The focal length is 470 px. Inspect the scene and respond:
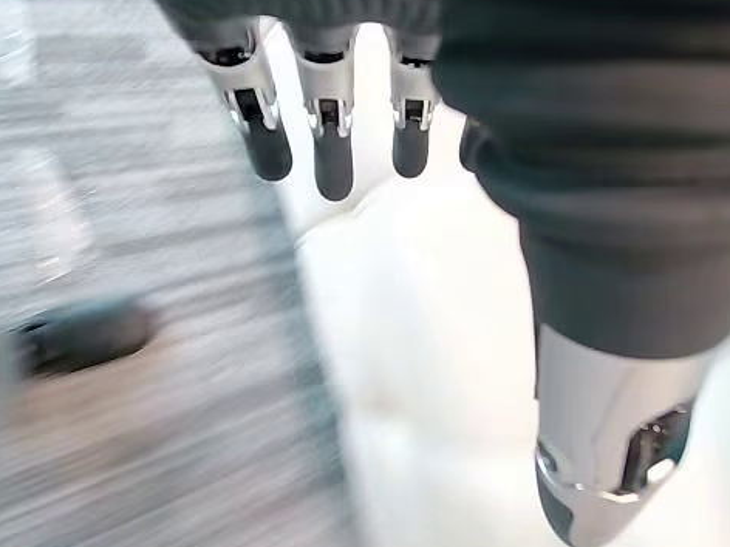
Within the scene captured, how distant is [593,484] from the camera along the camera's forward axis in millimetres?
74

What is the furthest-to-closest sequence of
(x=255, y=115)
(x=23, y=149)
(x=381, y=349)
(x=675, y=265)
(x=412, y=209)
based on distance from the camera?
1. (x=23, y=149)
2. (x=381, y=349)
3. (x=412, y=209)
4. (x=255, y=115)
5. (x=675, y=265)

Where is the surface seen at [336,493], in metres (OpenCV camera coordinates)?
(-0.034, 0.267, 0.575)

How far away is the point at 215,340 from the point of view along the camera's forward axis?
554 mm

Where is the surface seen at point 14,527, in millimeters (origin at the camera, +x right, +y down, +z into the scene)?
(-321, 234, 459)

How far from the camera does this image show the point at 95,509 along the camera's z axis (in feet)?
1.593

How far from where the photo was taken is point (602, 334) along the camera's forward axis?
0.058 metres

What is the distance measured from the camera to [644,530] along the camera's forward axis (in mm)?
225

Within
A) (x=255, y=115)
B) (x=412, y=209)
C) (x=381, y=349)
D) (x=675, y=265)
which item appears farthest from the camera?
(x=381, y=349)

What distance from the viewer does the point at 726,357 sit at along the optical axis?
10.44 inches

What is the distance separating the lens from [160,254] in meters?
0.550

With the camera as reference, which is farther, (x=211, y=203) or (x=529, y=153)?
(x=211, y=203)

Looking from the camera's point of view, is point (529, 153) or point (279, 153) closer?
point (529, 153)

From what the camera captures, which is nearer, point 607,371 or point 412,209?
point 607,371

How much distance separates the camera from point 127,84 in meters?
0.567

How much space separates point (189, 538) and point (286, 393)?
17.3cm

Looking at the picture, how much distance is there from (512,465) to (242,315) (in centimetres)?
38.3

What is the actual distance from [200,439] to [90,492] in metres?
0.105

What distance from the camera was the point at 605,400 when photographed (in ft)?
0.207

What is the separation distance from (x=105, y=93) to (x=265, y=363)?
35.5cm

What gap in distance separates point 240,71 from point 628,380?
0.122 m

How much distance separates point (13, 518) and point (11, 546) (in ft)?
0.080

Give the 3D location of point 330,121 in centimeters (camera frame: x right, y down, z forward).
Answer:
(-1.2, -5.4, 16.7)
